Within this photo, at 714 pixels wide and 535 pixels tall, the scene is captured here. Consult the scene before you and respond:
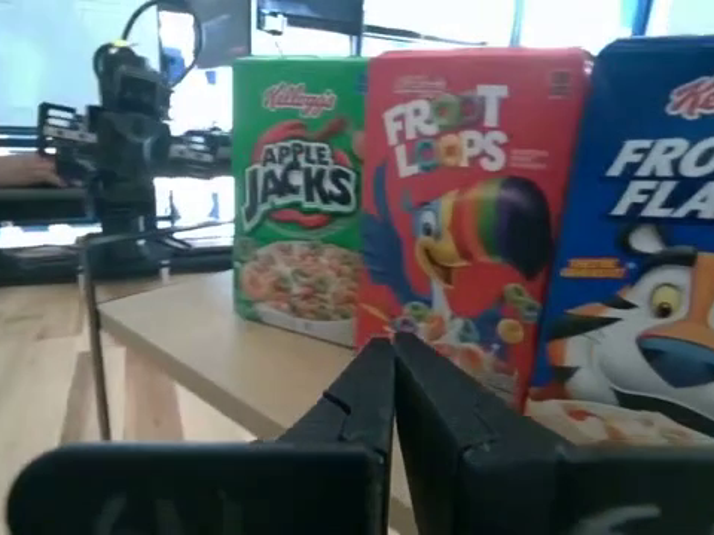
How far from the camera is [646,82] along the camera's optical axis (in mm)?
126

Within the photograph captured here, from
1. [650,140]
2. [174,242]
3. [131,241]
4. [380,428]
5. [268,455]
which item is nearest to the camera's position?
[268,455]

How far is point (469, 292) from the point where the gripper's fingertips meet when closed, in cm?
6.3

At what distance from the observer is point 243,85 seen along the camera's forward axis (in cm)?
20.8

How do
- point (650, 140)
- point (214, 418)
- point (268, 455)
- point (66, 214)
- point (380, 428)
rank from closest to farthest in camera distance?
point (268, 455) → point (380, 428) → point (650, 140) → point (214, 418) → point (66, 214)

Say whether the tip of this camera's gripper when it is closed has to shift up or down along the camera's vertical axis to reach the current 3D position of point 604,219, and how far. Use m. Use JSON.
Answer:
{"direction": "up", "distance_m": 0.032}

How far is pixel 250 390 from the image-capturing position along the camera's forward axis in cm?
18.2

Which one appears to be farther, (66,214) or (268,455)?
(66,214)

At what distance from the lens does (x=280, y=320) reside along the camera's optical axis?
23.0 centimetres

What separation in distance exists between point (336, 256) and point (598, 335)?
0.343 feet

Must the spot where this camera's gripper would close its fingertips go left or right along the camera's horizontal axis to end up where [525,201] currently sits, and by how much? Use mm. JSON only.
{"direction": "right", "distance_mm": 42}

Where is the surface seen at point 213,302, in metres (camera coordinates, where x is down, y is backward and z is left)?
(0.019, -0.257, 0.077)

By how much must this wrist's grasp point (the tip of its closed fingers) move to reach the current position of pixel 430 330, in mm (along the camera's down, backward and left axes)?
(5, -67, -18)

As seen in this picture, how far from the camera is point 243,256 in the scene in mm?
231

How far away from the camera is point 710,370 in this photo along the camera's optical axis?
13.7 centimetres

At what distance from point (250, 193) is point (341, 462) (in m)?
0.198

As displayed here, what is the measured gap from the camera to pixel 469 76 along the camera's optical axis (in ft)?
0.490

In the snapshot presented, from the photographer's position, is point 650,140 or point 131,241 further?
point 131,241

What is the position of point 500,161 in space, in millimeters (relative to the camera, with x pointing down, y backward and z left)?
(-33, -149, -44)

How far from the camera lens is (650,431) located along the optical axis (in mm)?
147

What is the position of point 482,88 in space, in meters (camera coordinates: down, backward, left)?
(-0.055, -0.148, -0.038)

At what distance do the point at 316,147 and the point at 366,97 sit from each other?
0.037 metres

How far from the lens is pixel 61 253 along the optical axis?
718 millimetres

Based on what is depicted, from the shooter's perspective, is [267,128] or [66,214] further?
[66,214]

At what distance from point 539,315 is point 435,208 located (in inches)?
1.90

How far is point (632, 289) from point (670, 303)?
10mm

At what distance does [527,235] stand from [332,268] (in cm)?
8.8
